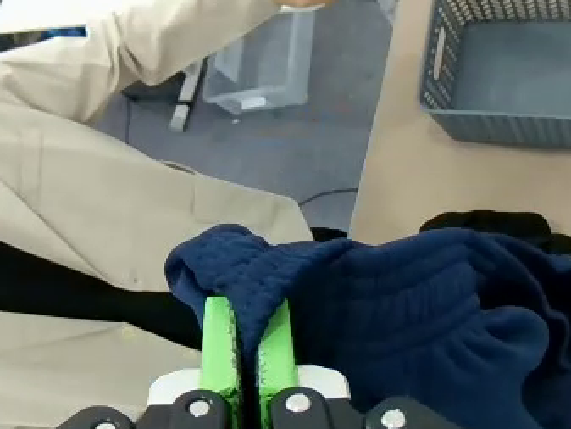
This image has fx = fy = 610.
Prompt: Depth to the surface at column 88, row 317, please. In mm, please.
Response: 611

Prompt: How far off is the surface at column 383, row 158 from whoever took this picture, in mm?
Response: 927

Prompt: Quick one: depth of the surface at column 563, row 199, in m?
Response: 0.78

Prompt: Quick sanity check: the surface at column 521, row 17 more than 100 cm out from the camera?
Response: no

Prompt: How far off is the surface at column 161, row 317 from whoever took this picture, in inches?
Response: 26

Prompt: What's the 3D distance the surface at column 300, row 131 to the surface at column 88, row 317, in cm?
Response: 161

